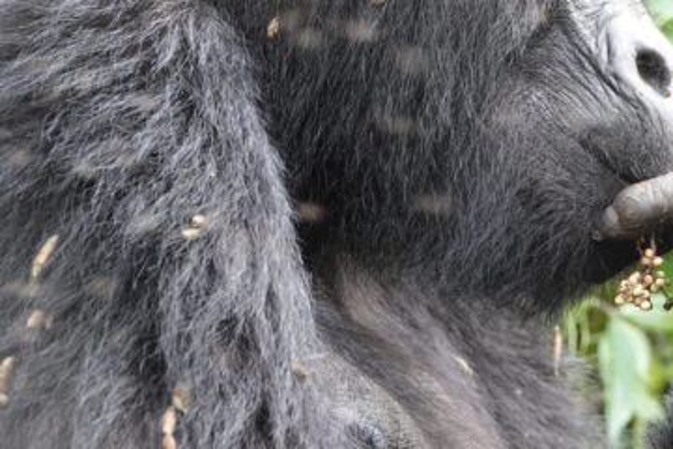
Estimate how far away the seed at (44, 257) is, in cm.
320.0
